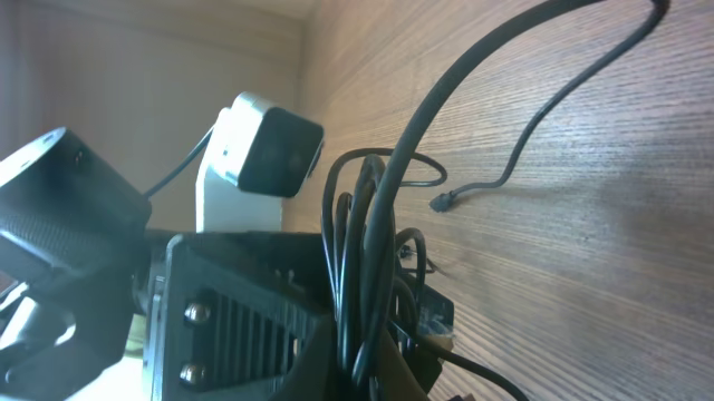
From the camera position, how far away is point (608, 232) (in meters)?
0.187

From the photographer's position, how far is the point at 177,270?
0.409 feet

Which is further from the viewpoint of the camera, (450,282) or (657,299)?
(450,282)

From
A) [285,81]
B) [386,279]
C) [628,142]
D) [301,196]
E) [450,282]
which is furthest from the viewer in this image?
[285,81]

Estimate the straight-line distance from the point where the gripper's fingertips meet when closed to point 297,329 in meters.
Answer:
0.022

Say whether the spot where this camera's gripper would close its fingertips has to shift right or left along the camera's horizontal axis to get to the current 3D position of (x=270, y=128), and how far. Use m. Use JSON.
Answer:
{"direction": "left", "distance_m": 0.038}

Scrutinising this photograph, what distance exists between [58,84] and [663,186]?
1054 millimetres

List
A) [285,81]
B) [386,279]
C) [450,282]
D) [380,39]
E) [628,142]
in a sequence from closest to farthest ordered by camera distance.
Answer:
[386,279] < [628,142] < [450,282] < [380,39] < [285,81]

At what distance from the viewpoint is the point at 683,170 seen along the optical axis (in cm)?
15.9

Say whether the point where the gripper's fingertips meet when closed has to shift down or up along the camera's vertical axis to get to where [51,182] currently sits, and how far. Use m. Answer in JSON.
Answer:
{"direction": "up", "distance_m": 0.043}

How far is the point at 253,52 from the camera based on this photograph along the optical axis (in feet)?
2.980

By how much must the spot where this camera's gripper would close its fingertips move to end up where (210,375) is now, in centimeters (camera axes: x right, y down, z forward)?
(-4.9, 2.6, 2.9)

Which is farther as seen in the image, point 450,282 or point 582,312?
point 450,282

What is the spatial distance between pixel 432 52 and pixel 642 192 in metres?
0.240

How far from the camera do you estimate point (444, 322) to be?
0.172 metres

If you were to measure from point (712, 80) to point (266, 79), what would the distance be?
2.940 ft

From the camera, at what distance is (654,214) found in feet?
0.552

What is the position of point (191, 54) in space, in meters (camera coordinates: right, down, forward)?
(-0.392, -0.353, 0.869)

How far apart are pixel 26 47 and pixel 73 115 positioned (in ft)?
0.525

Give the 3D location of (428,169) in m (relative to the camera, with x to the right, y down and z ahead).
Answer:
(0.073, -0.029, 0.349)

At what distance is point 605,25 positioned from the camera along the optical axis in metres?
0.197

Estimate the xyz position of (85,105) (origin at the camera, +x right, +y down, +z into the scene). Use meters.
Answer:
(-0.613, -0.216, 0.819)

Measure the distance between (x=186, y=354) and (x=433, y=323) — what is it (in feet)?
0.352

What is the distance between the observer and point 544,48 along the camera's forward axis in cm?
23.3

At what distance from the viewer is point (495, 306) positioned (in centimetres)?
25.6

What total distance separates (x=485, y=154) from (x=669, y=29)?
127mm
